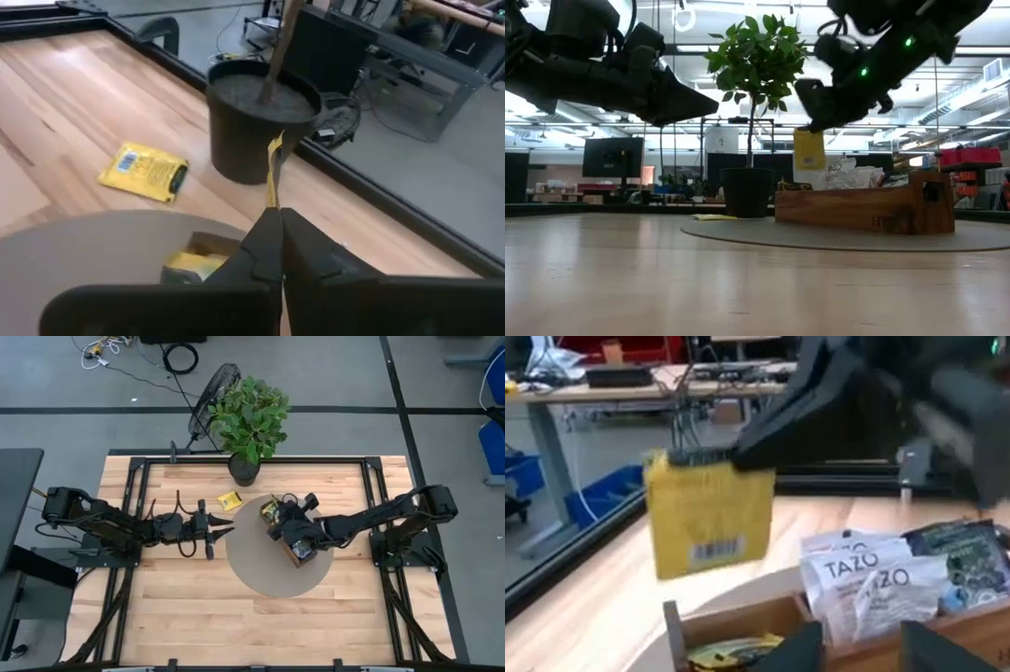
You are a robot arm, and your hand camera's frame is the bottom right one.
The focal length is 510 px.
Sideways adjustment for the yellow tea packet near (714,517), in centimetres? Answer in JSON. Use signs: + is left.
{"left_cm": 6.2}
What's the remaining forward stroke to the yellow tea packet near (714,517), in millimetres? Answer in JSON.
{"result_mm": 152}
